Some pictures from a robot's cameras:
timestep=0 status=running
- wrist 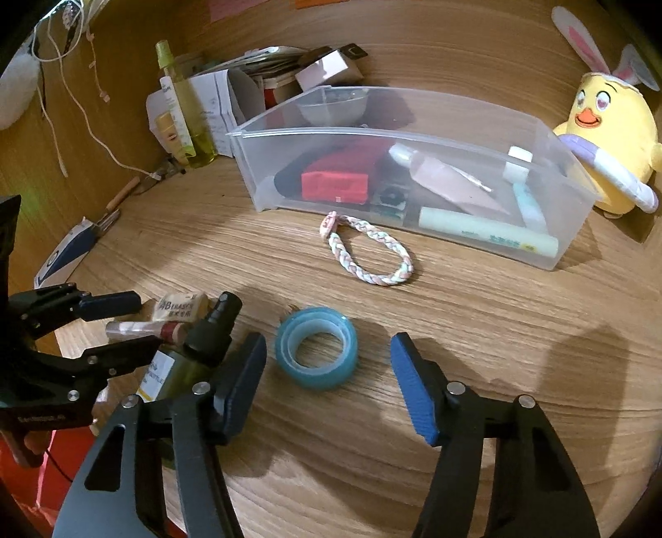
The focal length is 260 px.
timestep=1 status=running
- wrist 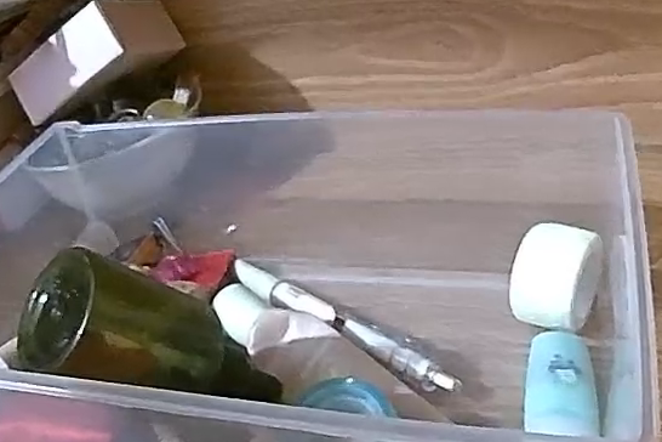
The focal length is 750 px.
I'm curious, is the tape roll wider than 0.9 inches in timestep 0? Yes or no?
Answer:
yes
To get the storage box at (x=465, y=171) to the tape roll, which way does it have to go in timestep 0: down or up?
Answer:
down
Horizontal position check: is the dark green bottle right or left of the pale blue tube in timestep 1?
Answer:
left
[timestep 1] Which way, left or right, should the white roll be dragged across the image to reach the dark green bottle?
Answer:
left
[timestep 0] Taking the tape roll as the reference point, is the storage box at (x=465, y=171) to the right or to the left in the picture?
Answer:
right
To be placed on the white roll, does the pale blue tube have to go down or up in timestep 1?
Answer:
up
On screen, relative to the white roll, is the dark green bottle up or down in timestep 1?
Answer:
down
